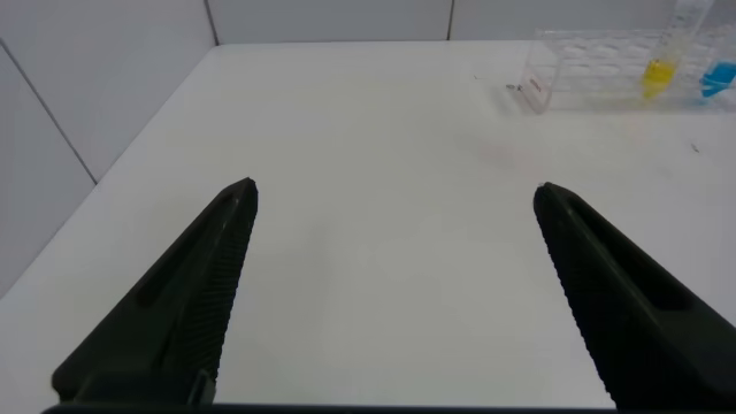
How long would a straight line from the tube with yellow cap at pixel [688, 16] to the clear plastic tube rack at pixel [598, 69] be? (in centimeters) A string stretched from the tube with yellow cap at pixel [688, 16] to the clear plastic tube rack at pixel [598, 69] would measure 9.3 centimetres.
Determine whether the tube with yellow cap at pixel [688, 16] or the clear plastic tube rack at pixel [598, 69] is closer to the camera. In the comparison between the tube with yellow cap at pixel [688, 16] and the clear plastic tube rack at pixel [598, 69], the closer to the camera is the tube with yellow cap.
